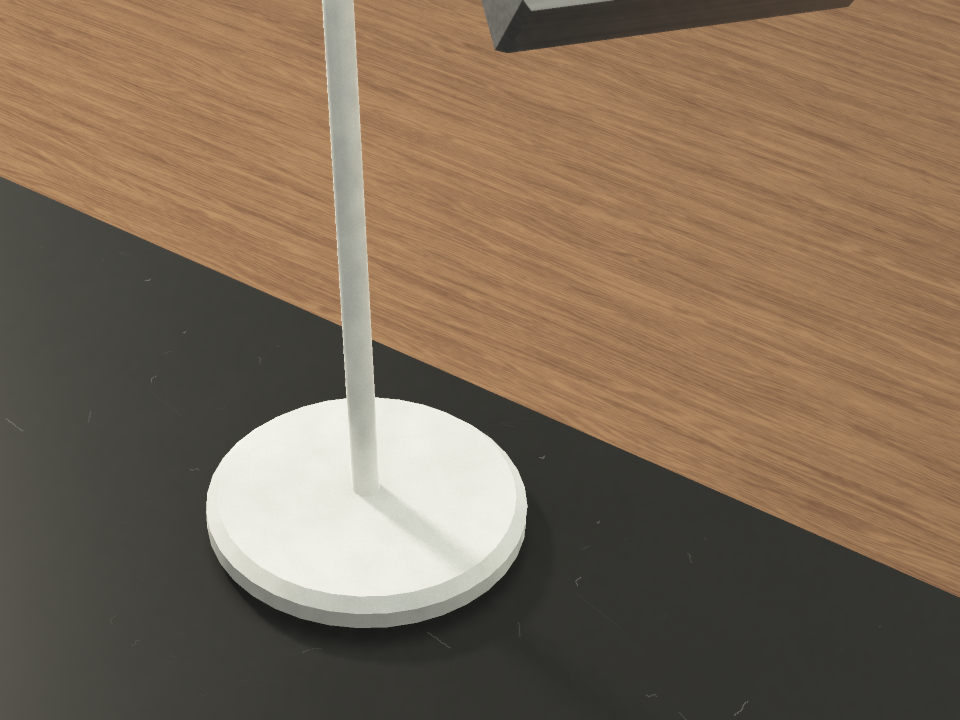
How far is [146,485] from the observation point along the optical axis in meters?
0.87

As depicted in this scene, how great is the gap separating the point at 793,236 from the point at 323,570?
183.0 centimetres

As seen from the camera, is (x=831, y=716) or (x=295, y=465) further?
(x=295, y=465)

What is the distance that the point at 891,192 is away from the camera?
104.27 inches

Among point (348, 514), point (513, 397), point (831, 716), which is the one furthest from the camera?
point (513, 397)

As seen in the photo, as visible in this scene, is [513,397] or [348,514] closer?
[348,514]

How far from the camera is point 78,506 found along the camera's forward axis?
2.803 feet

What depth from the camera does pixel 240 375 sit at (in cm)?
93.1

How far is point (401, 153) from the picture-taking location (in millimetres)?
2674

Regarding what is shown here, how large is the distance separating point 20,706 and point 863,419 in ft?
5.32

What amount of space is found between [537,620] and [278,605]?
107mm

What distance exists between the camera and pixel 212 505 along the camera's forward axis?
32.88 inches

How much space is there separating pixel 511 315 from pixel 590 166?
0.36 m

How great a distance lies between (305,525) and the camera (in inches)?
32.46

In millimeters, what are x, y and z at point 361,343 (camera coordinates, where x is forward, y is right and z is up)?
(807, -49, 7)

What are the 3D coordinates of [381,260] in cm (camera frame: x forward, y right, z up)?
(247.2, -12.4, 12.5)

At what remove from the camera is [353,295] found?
2.614 ft

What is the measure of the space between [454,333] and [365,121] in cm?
50.1

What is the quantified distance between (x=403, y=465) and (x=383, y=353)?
10.5 centimetres

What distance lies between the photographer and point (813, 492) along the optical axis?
7.074ft

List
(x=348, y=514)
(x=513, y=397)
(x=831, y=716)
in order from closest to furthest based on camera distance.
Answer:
(x=831, y=716) → (x=348, y=514) → (x=513, y=397)

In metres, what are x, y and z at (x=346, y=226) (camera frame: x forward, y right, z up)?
(0.783, -0.053, 0.053)

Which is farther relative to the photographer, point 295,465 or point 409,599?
point 295,465
